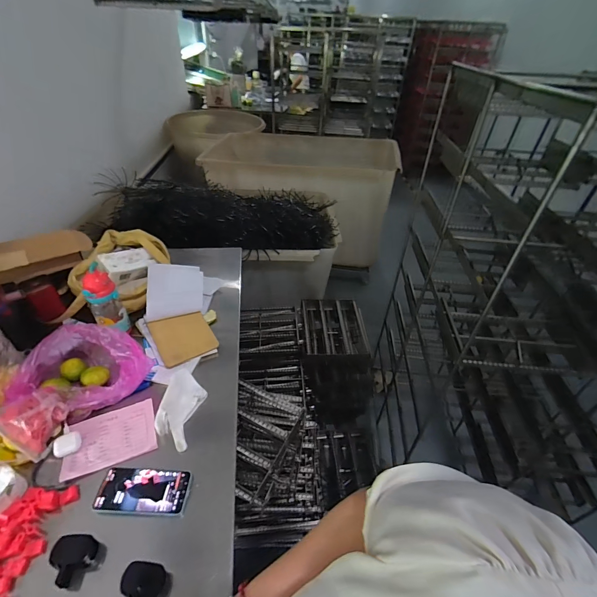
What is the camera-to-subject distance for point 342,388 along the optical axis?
146.0 centimetres

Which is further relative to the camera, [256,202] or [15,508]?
[256,202]

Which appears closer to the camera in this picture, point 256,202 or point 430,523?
point 430,523

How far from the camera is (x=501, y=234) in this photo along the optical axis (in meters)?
0.911

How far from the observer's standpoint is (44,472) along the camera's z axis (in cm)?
63.0

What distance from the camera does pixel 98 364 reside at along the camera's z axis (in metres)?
0.820

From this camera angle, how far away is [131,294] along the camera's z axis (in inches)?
35.67

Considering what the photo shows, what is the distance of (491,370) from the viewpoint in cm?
141.6

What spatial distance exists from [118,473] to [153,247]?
615 mm

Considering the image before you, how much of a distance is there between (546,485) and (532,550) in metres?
1.432

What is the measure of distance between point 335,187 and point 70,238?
1.524 m

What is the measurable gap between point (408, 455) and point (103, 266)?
109.2cm

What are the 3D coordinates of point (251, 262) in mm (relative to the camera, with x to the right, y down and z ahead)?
(-200, -153, 1359)

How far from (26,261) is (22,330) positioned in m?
0.181

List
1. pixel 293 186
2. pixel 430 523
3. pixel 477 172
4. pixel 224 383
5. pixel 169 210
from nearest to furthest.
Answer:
pixel 430 523, pixel 224 383, pixel 477 172, pixel 169 210, pixel 293 186

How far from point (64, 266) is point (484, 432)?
1644 mm

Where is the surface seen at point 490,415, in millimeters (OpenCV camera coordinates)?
(768, 466, 1283)

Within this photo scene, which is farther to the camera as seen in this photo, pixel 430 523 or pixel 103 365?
pixel 103 365

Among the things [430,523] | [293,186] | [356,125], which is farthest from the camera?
[356,125]

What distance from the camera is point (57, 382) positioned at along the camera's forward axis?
0.740 metres

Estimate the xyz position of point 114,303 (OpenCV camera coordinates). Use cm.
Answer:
(-49.3, 1.3, 86.1)

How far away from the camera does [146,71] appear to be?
2.265 m

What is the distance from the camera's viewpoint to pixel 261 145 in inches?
101.49
